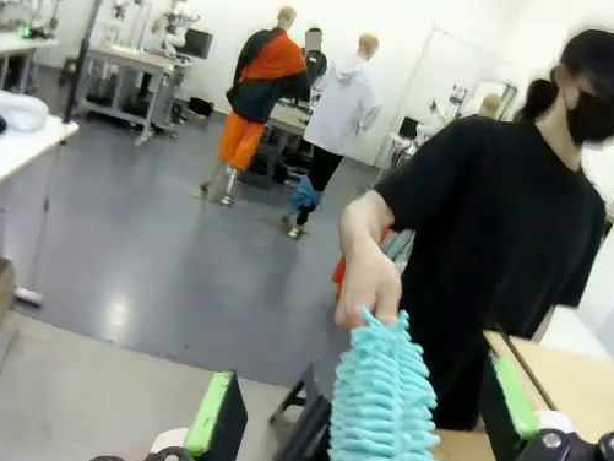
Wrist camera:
Find the depth of the spot at pixel (103, 426). Give it in feet. Round it. Just the number. -> 5
Estimate how far from the lens the spot at pixel (38, 12) is. Give it in feet. Round it. Just the number. -> 13
Need depth of the spot at pixel (336, 74) from the camera. Give it in feet. Round it. Just the number. -> 10
Is the spot at pixel (555, 390) or the spot at pixel (438, 150) the nearer one? -> spot at pixel (555, 390)
Need depth of the spot at pixel (109, 373) from the camera. Give it in feet. Round it. Just the number. -> 6
Estimate the real-world distance between the spot at pixel (38, 12) and the spot at pixel (336, 74). Give it in feet. Round it. Just the number. -> 12
Along the viewing direction, how far away is the spot at pixel (243, 385), in feet? Round it. Just the number. -> 6
